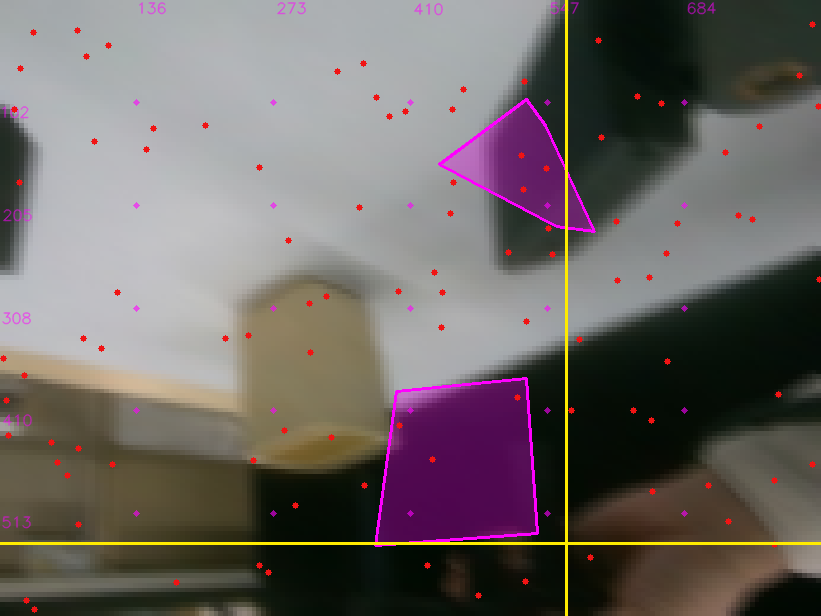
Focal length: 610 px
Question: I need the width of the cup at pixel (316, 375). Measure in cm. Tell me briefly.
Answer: roughly 9.7 centimeters

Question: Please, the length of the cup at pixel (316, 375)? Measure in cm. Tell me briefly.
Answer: Estimated 14.2 centimeters.

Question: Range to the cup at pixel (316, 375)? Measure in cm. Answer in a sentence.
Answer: The cup at pixel (316, 375) sits about 38.1 centimeters away.

